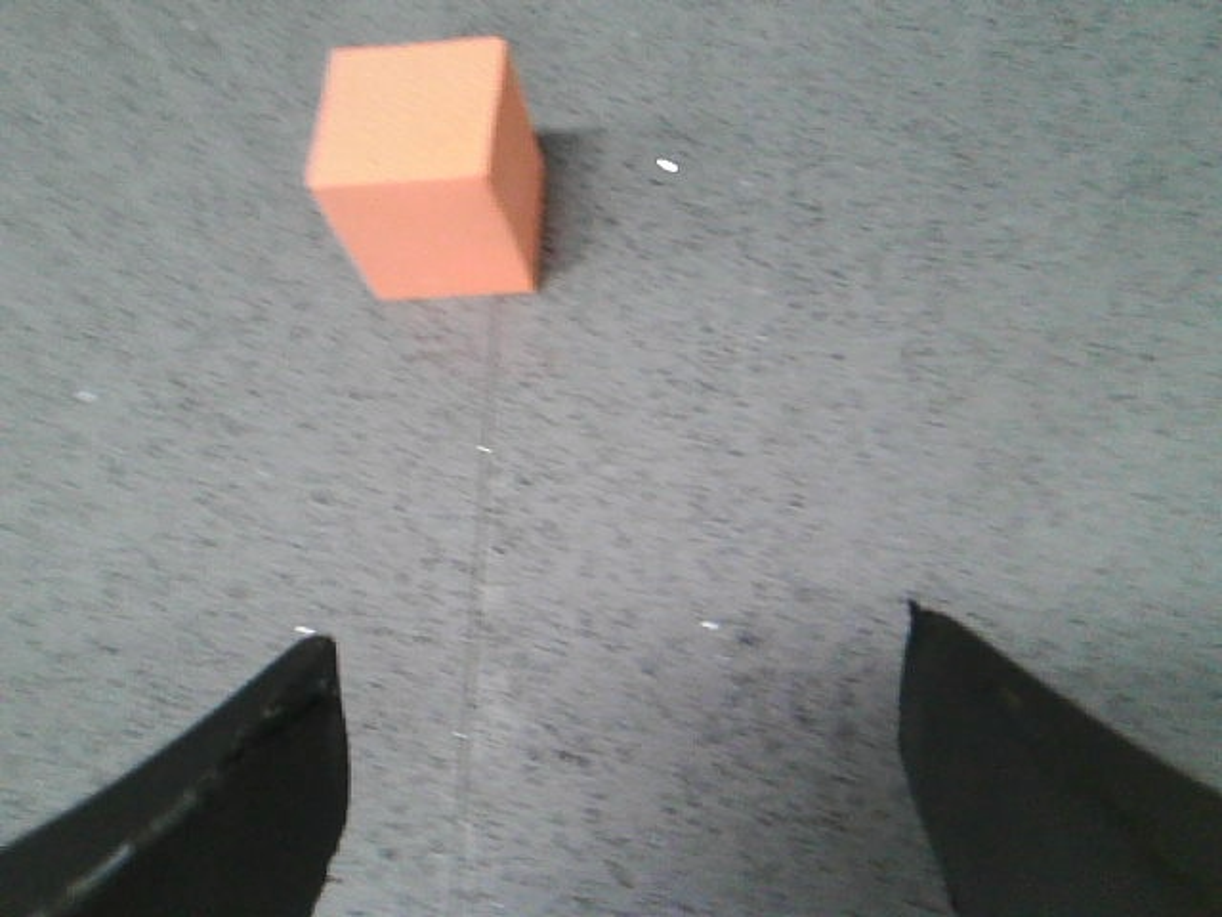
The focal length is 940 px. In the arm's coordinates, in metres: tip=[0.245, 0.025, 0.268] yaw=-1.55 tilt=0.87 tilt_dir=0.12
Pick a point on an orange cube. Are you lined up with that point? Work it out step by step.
Orange cube: at (426, 161)
Where the gripper would land if lowered vertically: (703, 837)
Gap right in the image ≈ -0.070 m
Gap up in the image ≈ 0.192 m
Image right, in the arm's axes = (cos(yaw), sin(yaw)) = (cos(-1.55), sin(-1.55)) = (0.021, -1.000)
Image up, in the arm's axes = (-sin(yaw), cos(yaw)) = (1.000, 0.021)
Move = gap right × image right + gap up × image up = -0.070 × (0.021, -1.000) + 0.192 × (1.000, 0.021) = (0.191, 0.074) m
Goal = tip + move = (0.245, 0.025) + (0.191, 0.074) = (0.436, 0.099) m
Length of the move = √(0.191² + 0.074²) = 0.205 m
Lined up (within 0.02 m)? 0.205 ≥ 0.02, so no
